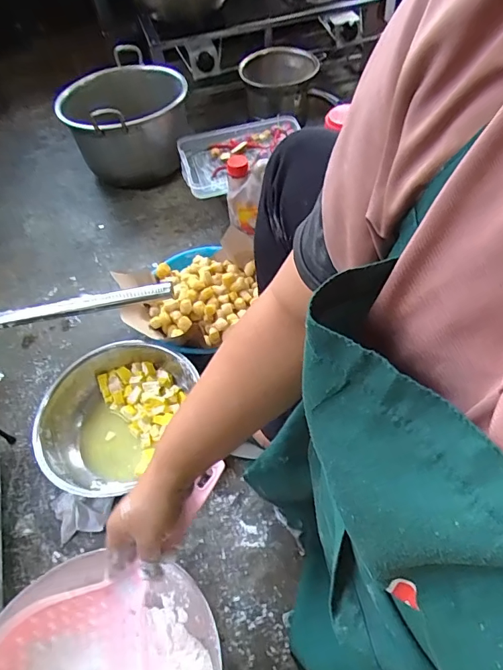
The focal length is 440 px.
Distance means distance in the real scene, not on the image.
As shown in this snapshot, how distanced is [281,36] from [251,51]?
0.423 ft

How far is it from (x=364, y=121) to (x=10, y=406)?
0.780 metres

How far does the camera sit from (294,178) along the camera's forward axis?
479 mm

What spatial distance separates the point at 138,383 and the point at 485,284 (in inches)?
25.68

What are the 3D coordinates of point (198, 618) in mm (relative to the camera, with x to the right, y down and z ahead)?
(-64, 338, 518)

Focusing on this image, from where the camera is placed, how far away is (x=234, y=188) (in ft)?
2.832

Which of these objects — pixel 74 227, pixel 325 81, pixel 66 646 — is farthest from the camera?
pixel 325 81

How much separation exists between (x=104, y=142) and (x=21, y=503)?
798mm

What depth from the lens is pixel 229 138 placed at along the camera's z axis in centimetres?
110.5

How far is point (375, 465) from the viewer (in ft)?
0.636

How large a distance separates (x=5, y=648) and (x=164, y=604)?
0.582ft

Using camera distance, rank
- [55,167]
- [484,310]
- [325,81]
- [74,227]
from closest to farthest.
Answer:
[484,310], [74,227], [55,167], [325,81]

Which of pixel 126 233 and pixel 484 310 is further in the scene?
pixel 126 233

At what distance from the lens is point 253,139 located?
3.547 feet

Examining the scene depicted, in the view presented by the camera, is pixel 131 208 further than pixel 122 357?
Yes

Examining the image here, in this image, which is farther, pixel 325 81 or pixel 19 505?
pixel 325 81

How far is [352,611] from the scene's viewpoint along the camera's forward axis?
0.298 meters

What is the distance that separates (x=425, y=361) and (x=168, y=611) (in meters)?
0.510

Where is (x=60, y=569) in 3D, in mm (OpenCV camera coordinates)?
(-230, 281, 522)

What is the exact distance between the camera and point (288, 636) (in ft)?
1.800

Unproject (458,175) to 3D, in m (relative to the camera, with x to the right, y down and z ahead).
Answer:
(0.081, -0.062, 0.170)

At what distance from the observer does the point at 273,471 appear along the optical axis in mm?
561

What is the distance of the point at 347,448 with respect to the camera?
8.26 inches
